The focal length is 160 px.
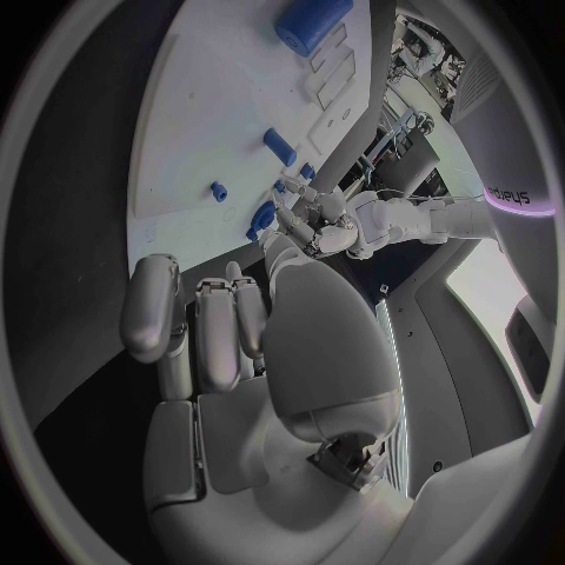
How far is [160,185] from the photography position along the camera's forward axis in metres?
0.09

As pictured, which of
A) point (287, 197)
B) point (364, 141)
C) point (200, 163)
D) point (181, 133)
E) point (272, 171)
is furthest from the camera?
point (364, 141)

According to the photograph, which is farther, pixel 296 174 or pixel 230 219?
pixel 296 174

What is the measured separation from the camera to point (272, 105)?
11.5 cm

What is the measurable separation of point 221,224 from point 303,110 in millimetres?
169

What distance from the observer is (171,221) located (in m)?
0.14

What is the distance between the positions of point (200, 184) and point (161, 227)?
56 millimetres

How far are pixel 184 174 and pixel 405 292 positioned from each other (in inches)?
109.66

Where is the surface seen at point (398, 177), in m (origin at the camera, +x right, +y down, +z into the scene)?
(1.107, -0.775, 1.092)

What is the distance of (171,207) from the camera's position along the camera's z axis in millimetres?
114

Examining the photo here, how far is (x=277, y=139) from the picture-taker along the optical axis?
0.14 m

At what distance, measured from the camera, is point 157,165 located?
0.253 ft

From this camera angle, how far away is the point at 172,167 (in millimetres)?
89

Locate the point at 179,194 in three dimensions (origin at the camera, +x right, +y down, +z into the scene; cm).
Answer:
(-8.4, -6.0, 11.2)

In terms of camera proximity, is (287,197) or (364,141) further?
(364,141)

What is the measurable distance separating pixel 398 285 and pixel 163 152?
3.00m

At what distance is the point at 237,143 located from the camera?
4.75 inches

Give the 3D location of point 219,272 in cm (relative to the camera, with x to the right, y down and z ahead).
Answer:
(-13.7, -1.7, 35.5)

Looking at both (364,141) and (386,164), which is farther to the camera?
(386,164)

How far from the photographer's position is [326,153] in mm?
308

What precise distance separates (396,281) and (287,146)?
2.89 metres

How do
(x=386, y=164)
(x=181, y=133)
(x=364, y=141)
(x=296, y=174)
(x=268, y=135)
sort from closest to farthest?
(x=181, y=133), (x=268, y=135), (x=296, y=174), (x=364, y=141), (x=386, y=164)

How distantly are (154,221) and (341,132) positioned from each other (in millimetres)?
368
